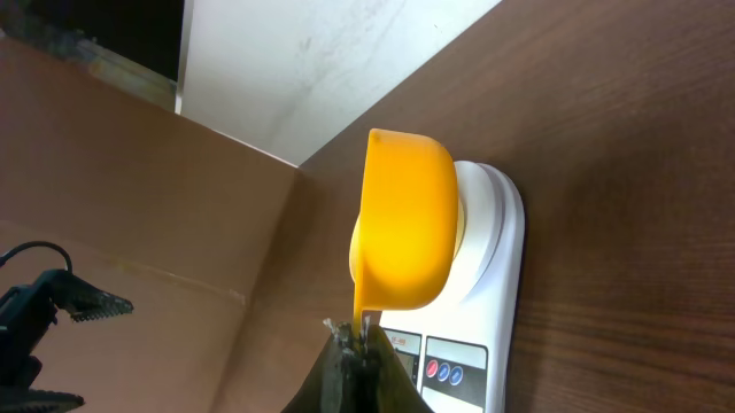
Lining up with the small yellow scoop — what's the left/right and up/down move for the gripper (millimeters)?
Move 10 mm right and 18 mm up to align with the small yellow scoop.

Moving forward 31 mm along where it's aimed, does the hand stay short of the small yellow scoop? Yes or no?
no

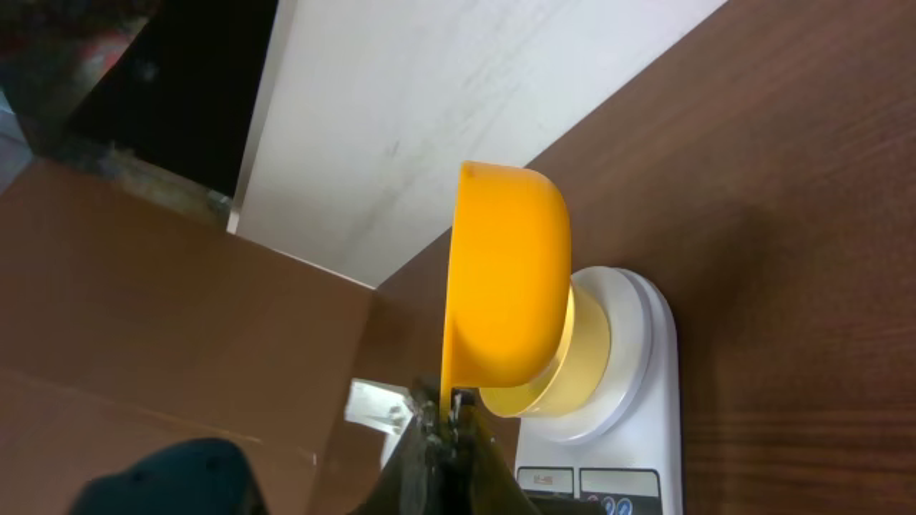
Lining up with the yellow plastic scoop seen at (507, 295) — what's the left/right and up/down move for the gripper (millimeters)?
Move 12 mm right and 21 mm up to align with the yellow plastic scoop seen at (507, 295).

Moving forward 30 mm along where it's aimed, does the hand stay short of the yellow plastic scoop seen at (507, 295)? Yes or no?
no

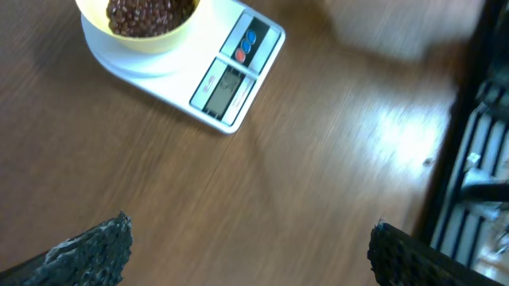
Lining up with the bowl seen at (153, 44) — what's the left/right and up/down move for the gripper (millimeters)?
Move 98 mm left and 49 mm up to align with the bowl.

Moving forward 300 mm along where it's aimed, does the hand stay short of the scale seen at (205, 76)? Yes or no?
no

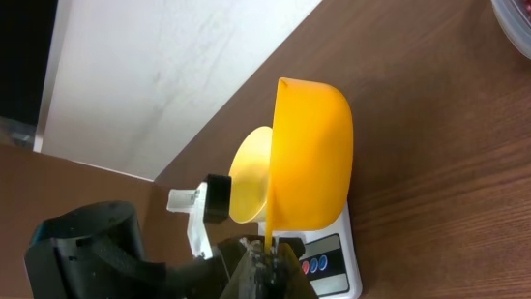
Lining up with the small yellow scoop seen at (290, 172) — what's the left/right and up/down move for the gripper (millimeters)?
Move 6 mm right and 19 mm up to align with the small yellow scoop seen at (290, 172).

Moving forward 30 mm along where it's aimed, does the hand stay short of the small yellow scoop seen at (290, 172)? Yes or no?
no

